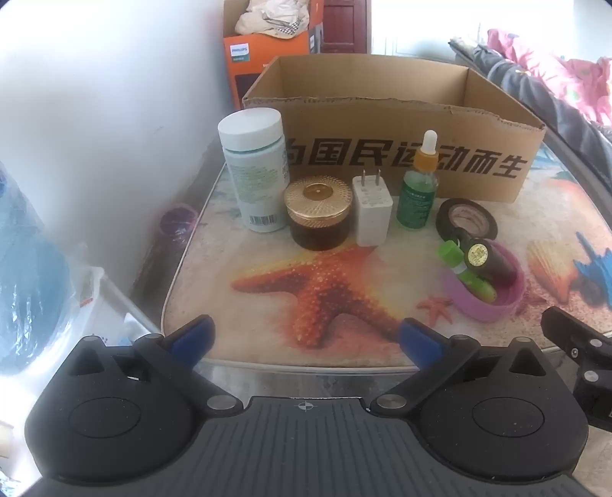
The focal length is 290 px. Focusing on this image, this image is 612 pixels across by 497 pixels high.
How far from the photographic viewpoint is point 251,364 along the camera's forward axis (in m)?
0.190

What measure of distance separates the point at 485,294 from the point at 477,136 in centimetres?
14.7

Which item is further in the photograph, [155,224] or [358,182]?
[155,224]

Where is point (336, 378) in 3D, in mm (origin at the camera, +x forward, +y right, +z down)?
(181, 20, 86)

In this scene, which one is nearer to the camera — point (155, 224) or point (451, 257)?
point (451, 257)

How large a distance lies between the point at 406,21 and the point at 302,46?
1.036m

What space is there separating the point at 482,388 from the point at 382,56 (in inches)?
17.10

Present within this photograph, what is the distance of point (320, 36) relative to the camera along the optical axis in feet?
4.060

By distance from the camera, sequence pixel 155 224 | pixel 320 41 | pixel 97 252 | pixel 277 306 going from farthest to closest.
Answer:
pixel 320 41, pixel 155 224, pixel 97 252, pixel 277 306

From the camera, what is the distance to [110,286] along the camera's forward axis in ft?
1.348

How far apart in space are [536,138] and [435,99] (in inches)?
8.54

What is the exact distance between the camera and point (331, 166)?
26.8cm

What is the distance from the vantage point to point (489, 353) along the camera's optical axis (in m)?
0.075

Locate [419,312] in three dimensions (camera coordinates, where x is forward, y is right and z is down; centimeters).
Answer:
(20.6, 8.6, 4.7)

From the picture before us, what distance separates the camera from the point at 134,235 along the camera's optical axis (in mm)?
813

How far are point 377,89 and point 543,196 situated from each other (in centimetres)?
29.3

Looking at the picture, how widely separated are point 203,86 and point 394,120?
123.7 centimetres

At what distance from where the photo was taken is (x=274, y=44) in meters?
1.051

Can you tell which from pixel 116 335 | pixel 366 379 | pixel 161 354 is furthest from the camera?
pixel 116 335

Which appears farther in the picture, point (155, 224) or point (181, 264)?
point (155, 224)

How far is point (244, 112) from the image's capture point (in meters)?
0.214

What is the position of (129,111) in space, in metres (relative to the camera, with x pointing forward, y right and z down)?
(0.697, -0.560, -0.443)

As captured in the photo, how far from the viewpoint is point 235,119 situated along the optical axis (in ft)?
0.682
